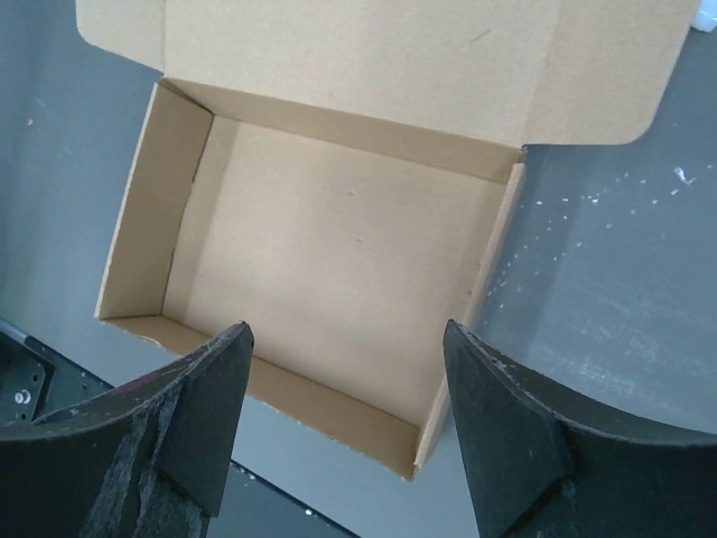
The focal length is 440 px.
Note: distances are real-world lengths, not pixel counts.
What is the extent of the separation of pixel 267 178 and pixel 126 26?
0.451ft

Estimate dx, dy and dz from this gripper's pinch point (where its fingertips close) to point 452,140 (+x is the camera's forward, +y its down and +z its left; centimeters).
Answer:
(10.4, -9.6, -5.8)

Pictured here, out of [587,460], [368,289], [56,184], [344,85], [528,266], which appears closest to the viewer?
[587,460]

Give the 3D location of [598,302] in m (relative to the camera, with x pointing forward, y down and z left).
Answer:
(0.276, 0.019, -0.152)

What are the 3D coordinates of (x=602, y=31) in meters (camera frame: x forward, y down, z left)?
(0.199, -0.111, -0.112)

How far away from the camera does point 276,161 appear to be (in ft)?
1.14

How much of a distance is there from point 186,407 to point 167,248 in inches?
12.08

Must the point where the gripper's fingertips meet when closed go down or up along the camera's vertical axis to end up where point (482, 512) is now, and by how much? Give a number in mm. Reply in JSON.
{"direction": "down", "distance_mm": 39}

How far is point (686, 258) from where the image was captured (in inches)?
10.29

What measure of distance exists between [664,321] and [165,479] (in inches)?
11.36

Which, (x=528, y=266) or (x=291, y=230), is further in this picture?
(x=291, y=230)

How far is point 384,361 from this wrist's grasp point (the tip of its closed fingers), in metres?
0.18

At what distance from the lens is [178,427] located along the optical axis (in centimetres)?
8.7

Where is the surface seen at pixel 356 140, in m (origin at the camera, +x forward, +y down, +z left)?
(0.308, -0.093, 0.001)

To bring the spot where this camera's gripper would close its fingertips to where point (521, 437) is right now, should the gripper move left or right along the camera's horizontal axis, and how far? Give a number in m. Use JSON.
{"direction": "right", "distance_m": 0.035}

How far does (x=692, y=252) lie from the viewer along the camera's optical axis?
0.26 metres

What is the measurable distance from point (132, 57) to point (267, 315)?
8.19 inches

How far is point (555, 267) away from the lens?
0.932ft

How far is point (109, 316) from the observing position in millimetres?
332

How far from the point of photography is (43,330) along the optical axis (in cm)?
42.6

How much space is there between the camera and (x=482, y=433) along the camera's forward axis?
10.6 cm

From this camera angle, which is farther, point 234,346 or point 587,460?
point 234,346

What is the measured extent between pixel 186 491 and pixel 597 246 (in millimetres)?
271

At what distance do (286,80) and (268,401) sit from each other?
20.7 centimetres

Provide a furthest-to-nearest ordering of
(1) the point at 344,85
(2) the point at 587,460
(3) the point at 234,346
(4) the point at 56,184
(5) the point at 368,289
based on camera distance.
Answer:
1. (4) the point at 56,184
2. (5) the point at 368,289
3. (1) the point at 344,85
4. (3) the point at 234,346
5. (2) the point at 587,460

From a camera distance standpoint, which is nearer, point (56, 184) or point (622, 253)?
point (622, 253)

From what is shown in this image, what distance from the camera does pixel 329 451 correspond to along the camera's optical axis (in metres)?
0.33
